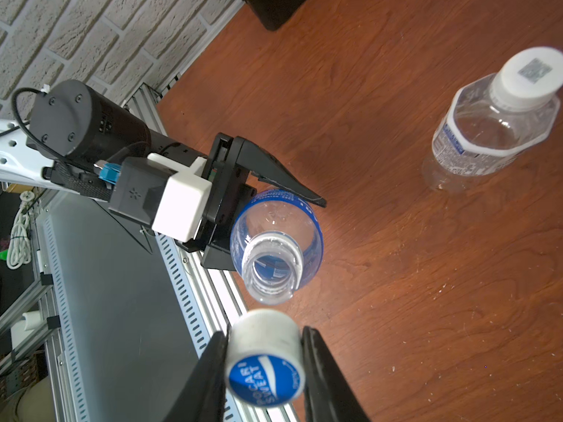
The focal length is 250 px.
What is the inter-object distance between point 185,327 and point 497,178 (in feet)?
1.767

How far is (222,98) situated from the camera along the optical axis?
505 mm

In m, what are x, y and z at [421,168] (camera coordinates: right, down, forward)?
(0.192, -0.055, 0.354)

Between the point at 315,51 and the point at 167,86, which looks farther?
the point at 167,86

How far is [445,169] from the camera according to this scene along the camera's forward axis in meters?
0.262

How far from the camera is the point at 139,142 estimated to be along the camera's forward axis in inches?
8.66

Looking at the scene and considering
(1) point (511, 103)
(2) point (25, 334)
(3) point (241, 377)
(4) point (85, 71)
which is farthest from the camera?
(2) point (25, 334)

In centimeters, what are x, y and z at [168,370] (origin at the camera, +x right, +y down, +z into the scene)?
(-21.9, 28.8, 47.8)

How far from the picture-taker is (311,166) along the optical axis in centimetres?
42.0

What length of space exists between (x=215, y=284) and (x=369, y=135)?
35.8 cm

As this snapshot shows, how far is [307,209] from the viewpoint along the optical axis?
185 mm

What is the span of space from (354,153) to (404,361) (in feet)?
0.914

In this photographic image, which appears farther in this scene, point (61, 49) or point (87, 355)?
point (87, 355)

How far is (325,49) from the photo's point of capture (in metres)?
0.434

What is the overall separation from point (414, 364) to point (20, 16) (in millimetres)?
811

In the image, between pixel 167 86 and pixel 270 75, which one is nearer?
pixel 270 75

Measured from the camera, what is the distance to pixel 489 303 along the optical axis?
318mm

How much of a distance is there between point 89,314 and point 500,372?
0.763 metres

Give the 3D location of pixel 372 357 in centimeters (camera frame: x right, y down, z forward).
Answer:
(12.4, 18.7, 35.6)

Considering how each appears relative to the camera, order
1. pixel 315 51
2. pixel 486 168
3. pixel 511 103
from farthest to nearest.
pixel 315 51
pixel 486 168
pixel 511 103

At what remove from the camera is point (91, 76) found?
0.533 m

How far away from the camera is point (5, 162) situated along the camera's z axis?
0.245 meters

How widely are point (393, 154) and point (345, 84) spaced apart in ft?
0.450
